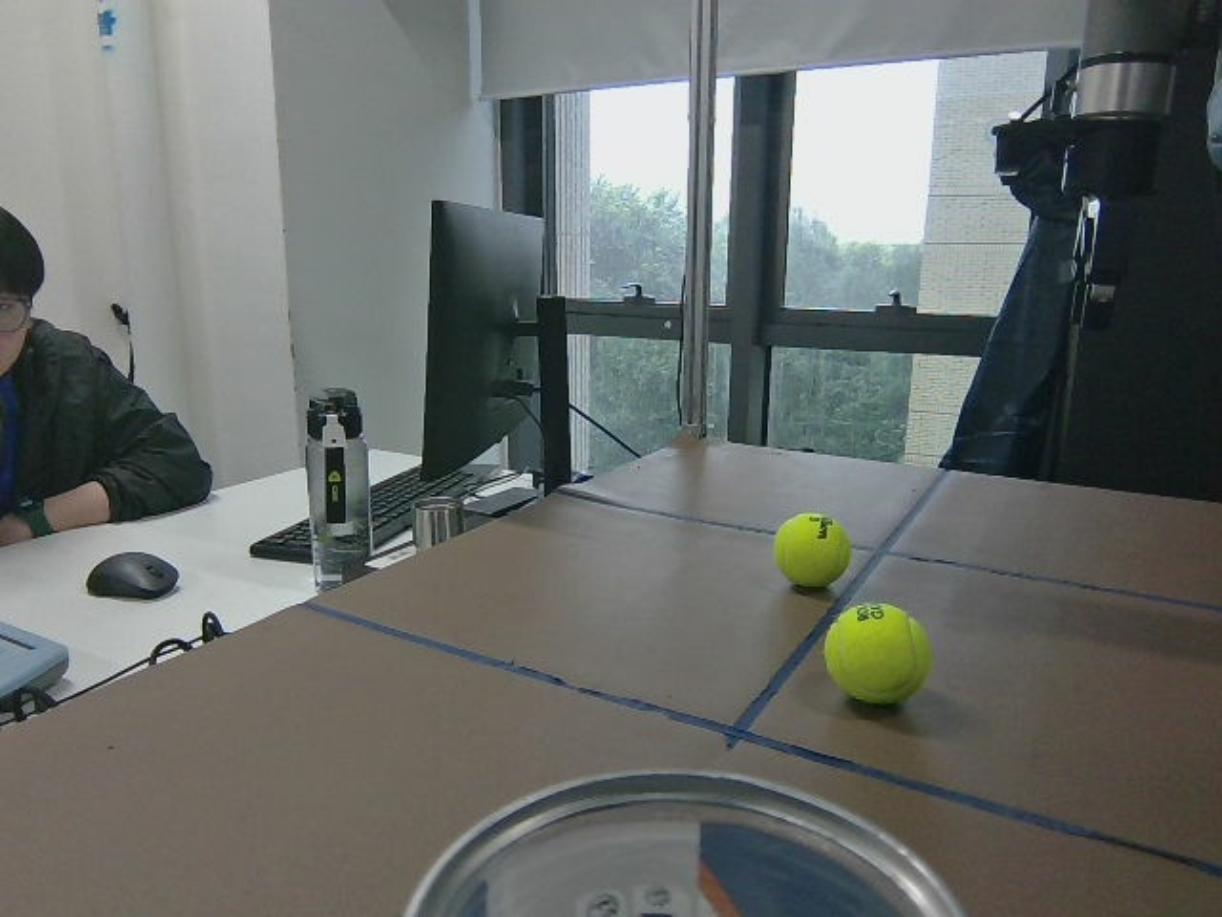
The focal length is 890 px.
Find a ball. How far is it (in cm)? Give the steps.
Pixel: (875, 648)
Edge pixels: (825, 654), (930, 654)
Apparent size = 930 - 825 = 105 px
Actual size ≈ 6.7 cm
Distance = focal length · actual size / apparent size = 890 · 6.7 / 105 = 56.8 cm
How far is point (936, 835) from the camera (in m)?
0.464
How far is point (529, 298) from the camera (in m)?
1.331
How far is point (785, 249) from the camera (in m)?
2.787
